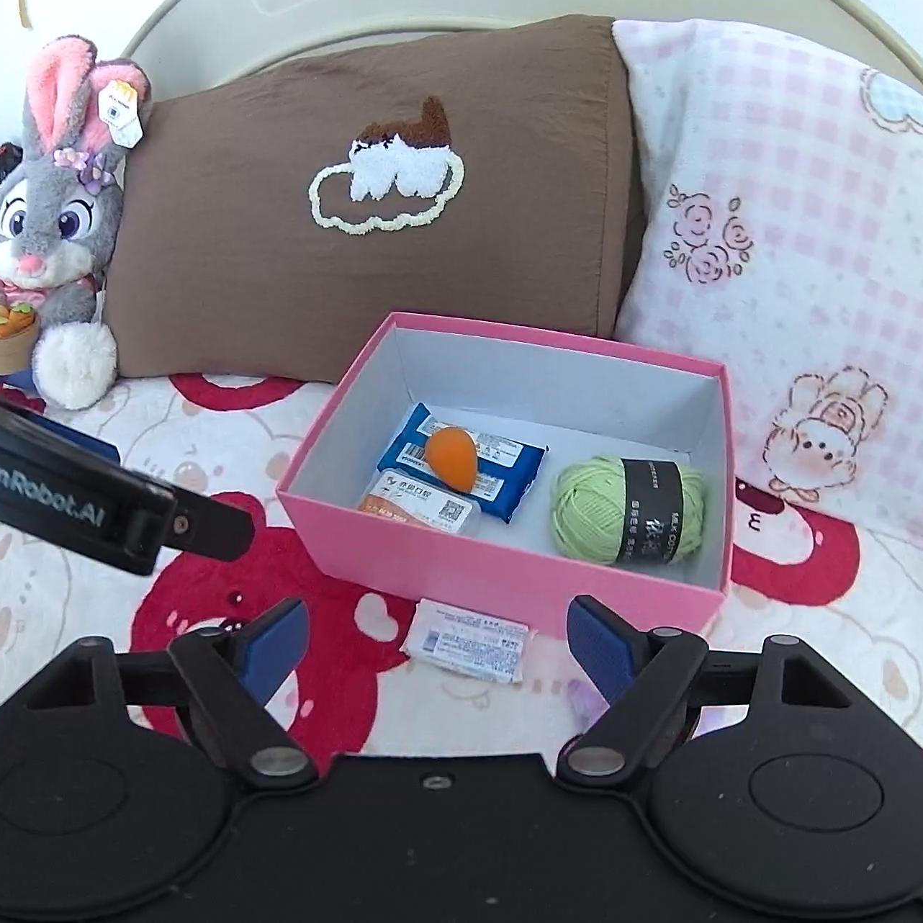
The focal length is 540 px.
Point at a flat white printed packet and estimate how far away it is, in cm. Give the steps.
Pixel: (468, 641)
Edge pixels: (410, 628), (523, 657)
Size in pixels = √((523 − 410)² + (657 − 628)²) = 117 px
Actual size ≈ 8.2 cm
Depth = focal length × actual size / size in pixels = 540 × 8.2 / 117 = 37.8 cm
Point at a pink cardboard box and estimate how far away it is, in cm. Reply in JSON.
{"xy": [513, 563], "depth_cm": 30.6}
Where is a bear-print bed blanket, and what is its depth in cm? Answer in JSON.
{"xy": [80, 584], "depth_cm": 42.3}
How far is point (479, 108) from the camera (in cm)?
34.5
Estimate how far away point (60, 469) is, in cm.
9.0
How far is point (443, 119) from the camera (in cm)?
36.0
